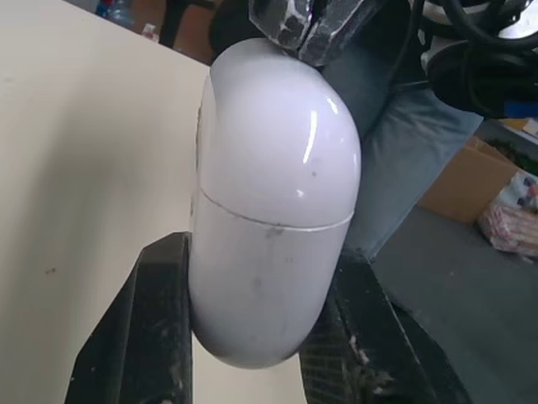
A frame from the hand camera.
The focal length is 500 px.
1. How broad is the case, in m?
0.021
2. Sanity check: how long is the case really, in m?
0.044
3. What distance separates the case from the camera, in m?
0.061
